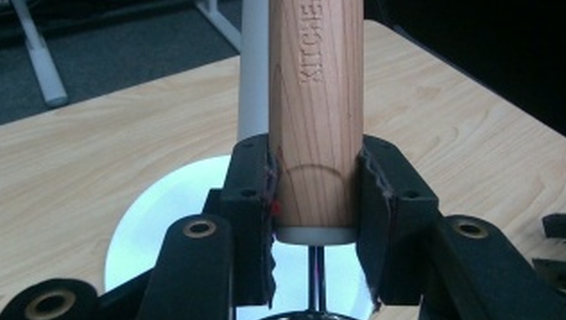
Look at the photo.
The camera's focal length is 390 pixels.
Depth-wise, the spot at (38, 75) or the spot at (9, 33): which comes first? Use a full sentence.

Of the spot at (38, 75) and the spot at (9, 33), the one in front from the camera's view is the spot at (38, 75).

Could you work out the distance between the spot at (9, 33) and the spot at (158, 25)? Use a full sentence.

The estimated distance from the spot at (158, 25) to the spot at (9, 33) is 0.57 metres.

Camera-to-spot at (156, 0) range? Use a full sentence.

The camera's distance to the spot at (156, 0) comes out to 1.78 metres.

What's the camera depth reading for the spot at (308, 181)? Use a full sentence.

In camera coordinates, the spot at (308, 181) has a depth of 0.10 metres.

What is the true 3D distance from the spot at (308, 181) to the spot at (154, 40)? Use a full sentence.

The Euclidean distance from the spot at (308, 181) to the spot at (154, 40) measures 1.62 metres.

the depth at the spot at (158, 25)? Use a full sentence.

The spot at (158, 25) lies at roughly 1.62 metres from the camera.

